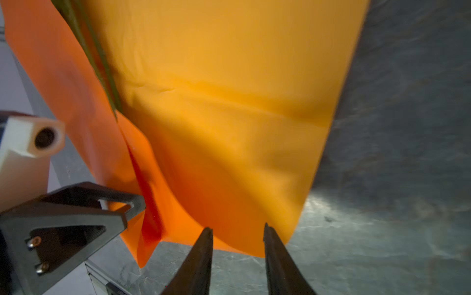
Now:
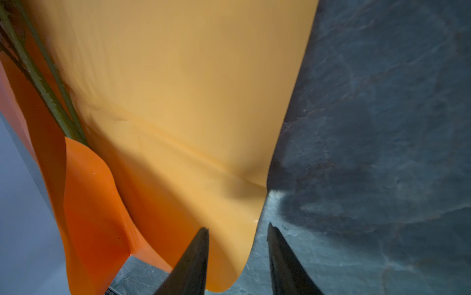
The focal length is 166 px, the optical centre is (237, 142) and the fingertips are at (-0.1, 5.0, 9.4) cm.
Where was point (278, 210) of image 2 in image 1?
[322, 202]
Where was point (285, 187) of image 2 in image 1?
[331, 179]
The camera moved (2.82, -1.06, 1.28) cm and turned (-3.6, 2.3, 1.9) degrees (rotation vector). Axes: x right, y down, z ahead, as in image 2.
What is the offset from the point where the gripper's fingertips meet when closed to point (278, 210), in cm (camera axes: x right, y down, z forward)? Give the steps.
Same point in image 1: (322, 202)
Lens distortion: small
Without the rotation = (322, 202) rotated by (3.6, -2.3, -1.9) degrees = (314, 187)
Shift in x = 314 - 278 = 36 px
Pixels from centre = 314 - 237 = 77 px
Depth = (focal length · move right - pixels from centre · move ahead) / shift = (166 · 2.82 - 77 · 1.28) / 36 = (468.12 - 98.56) / 36 = 369.56 / 36 = 10.3 cm
Right of the camera ≈ 2.5 cm
Down from the camera ≈ 3.9 cm
From the fingertips = (right, down, depth) - fingertips = (2.5, 3.9, 10.3) - (-0.1, 5.0, 9.4) = (2.6, -1.1, 0.9) cm
If I closed now, would that point be between the fingertips? maybe
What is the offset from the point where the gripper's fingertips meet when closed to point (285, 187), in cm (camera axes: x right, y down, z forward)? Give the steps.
Same point in image 1: (331, 179)
Lens distortion: small
Without the rotation = (331, 179) rotated by (3.6, -2.3, -1.9) degrees = (322, 165)
Shift in x = 322 - 285 = 37 px
Pixels from centre = 322 - 237 = 85 px
Depth = (focal length · move right - pixels from centre · move ahead) / shift = (166 · 2.82 - 85 · 1.28) / 37 = (468.12 - 108.8) / 37 = 359.32 / 37 = 9.7 cm
Right of the camera = (x - centre x) · depth / focal length = (285 - 237) · 9.7 / 166 = 2.8 cm
Down from the camera = (y - centre y) · depth / focal length = (187 - 142) · 9.7 / 166 = 2.6 cm
From the fingertips = (right, down, depth) - fingertips = (2.8, 2.6, 9.7) - (-0.1, 5.0, 9.4) = (2.9, -2.4, 0.3) cm
If I closed now, would that point be between the fingertips? no
